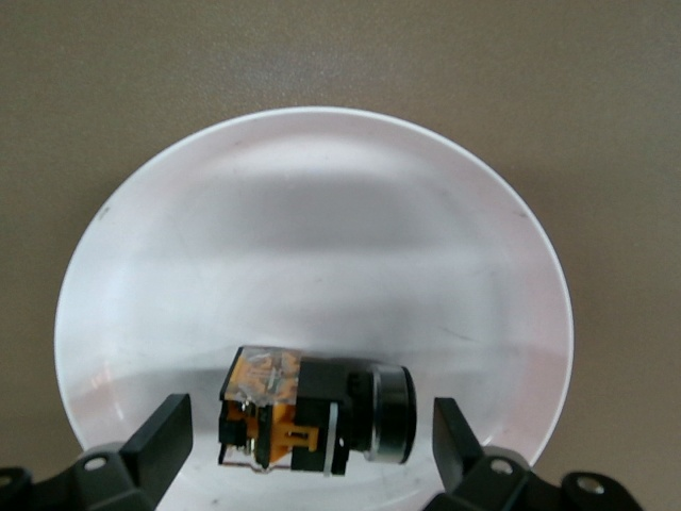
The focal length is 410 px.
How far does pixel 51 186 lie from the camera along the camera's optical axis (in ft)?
0.476

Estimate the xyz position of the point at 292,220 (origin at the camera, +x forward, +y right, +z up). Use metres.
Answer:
(0.151, -0.019, 0.013)

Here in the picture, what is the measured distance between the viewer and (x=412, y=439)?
0.473 feet

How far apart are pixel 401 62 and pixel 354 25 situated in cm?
2.0

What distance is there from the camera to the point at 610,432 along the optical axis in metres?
0.181

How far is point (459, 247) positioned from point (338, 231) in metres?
0.046

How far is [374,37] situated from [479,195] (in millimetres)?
64

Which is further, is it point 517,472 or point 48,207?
point 48,207

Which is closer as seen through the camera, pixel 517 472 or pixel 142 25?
pixel 517 472

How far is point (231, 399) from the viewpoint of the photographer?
0.440ft

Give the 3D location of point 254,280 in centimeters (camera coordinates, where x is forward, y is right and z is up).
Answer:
(15.6, -3.3, -0.9)

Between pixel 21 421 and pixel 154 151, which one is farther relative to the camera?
pixel 21 421

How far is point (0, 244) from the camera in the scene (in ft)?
0.489

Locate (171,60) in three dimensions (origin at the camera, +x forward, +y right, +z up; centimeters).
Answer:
(13.7, -5.7, 6.6)

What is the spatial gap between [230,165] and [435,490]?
0.158 m

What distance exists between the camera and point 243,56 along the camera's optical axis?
0.451 feet

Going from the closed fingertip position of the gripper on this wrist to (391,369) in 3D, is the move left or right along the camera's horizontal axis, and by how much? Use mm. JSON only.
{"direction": "right", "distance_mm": 29}

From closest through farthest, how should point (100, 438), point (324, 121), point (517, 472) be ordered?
point (517, 472) < point (324, 121) < point (100, 438)

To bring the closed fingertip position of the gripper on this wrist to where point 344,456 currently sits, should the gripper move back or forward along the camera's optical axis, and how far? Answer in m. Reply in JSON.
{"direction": "back", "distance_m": 0.025}

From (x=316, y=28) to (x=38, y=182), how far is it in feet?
0.365

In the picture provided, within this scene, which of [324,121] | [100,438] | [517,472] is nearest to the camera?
[517,472]

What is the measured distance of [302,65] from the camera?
0.139 m

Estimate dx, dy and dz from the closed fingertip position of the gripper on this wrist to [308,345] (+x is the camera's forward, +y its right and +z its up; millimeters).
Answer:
(1, -3, 25)

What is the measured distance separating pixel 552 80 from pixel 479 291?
0.262 ft

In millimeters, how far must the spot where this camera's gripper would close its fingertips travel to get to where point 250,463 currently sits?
34

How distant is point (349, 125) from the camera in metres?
0.131

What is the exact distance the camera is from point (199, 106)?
5.55 inches
